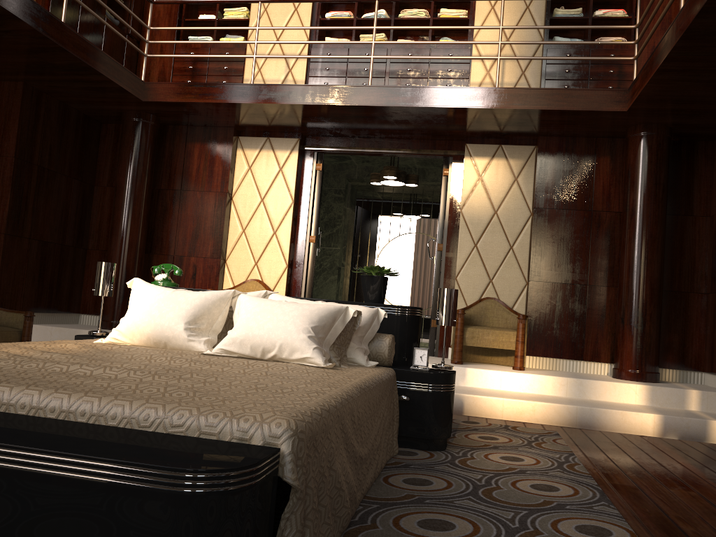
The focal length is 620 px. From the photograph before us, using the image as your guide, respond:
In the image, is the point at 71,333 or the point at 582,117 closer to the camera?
the point at 582,117

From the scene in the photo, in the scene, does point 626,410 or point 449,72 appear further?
point 449,72

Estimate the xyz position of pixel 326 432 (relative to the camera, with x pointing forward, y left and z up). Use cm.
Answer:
(147, 8, -39)

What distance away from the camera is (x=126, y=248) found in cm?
539

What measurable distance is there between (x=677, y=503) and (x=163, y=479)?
6.79ft

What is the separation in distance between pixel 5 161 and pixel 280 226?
7.39ft

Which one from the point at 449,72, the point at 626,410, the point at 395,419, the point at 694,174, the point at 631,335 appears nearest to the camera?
the point at 395,419

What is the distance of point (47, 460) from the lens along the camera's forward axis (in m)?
1.07

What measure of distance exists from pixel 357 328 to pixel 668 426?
88.1 inches

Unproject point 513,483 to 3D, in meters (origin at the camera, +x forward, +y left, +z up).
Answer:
(2.38, -0.60, -0.82)

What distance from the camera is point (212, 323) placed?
264cm

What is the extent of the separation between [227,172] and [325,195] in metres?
1.77

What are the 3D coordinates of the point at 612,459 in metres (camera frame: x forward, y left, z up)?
(3.04, -1.25, -0.93)

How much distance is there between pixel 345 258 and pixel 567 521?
5452 millimetres

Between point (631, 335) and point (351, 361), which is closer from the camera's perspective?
point (351, 361)

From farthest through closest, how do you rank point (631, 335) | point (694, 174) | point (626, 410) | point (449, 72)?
1. point (449, 72)
2. point (694, 174)
3. point (631, 335)
4. point (626, 410)

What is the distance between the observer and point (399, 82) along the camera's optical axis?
220 inches

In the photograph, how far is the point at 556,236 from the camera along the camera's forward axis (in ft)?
16.7

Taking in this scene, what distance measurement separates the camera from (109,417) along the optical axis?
4.32 feet

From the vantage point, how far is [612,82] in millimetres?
5258

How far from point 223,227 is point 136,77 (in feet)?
4.71

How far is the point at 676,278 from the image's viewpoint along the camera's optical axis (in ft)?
16.0

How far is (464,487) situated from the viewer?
7.41 feet
